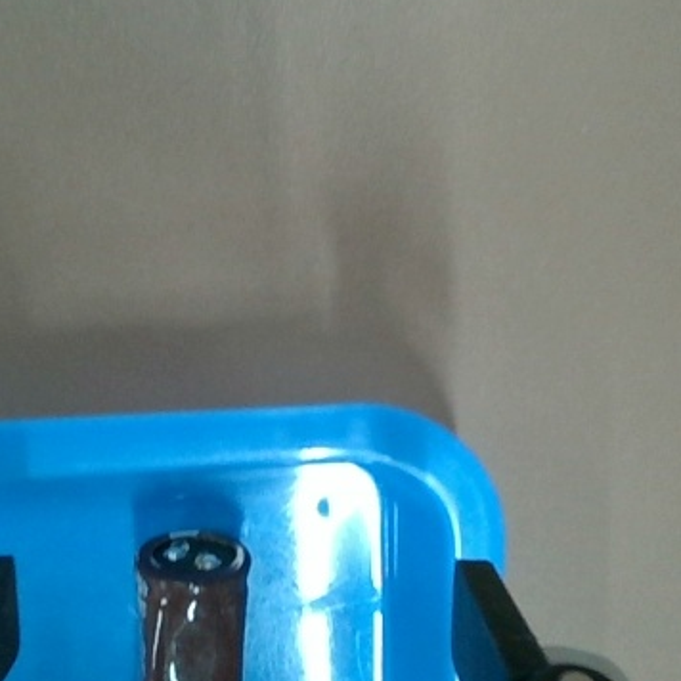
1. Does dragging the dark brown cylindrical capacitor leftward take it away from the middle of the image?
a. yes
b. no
a. yes
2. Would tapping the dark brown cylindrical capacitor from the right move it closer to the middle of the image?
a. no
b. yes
a. no
